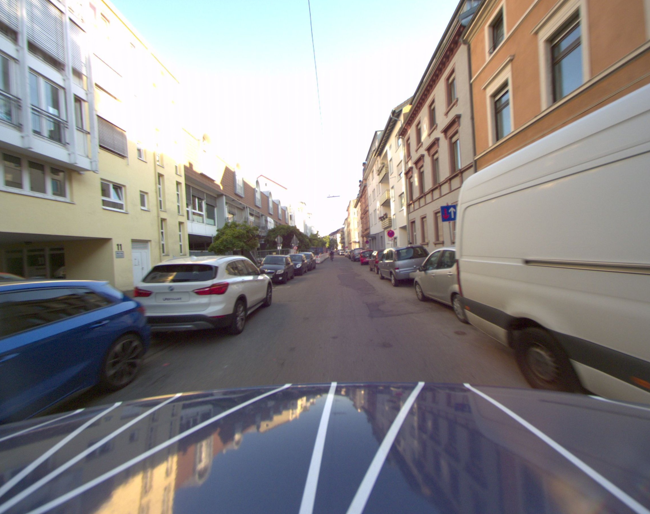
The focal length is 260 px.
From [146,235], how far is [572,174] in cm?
1773

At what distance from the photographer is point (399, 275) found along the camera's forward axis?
1001 centimetres

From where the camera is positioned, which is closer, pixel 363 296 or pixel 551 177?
pixel 551 177

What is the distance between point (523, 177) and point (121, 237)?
1622 cm

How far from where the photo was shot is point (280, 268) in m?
13.5

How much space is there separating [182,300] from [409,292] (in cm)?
761

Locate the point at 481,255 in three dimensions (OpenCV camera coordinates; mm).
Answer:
(1985, -20, 3195)

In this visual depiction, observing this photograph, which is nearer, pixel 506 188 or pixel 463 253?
pixel 506 188

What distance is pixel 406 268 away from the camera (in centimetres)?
999

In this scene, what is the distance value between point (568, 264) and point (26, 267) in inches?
782

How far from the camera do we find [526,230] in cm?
242

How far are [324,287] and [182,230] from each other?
12583mm

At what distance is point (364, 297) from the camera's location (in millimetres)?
9087

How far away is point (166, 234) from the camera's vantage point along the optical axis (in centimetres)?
1685

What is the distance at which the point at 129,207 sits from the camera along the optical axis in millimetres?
13855

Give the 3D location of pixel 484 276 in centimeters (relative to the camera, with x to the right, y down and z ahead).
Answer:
(197, 25, 311)

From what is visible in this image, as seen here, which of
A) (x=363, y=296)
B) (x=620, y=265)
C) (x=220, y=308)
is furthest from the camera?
(x=363, y=296)

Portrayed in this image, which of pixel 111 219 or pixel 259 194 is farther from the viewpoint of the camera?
pixel 259 194

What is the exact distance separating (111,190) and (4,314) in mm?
13656

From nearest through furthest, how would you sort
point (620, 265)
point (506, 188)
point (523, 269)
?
point (620, 265) < point (523, 269) < point (506, 188)

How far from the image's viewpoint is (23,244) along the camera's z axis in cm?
1227

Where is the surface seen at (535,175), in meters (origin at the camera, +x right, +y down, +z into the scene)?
(2.00, -0.78, 2.36)

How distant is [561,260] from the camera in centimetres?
207
